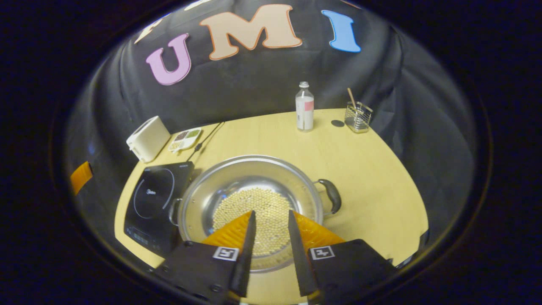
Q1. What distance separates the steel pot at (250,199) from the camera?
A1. 29.5 centimeters.

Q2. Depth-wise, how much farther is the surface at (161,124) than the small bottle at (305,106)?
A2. 11.8 centimeters farther.

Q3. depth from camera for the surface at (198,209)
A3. That's 25.1 centimeters.

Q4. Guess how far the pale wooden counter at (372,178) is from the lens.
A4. Around 28.8 centimeters.

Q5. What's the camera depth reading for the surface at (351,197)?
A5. About 26.7 centimeters from the camera.

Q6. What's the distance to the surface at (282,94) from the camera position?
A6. I'd say 53.0 centimeters.

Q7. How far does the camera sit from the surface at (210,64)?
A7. Approximately 39.0 centimeters.

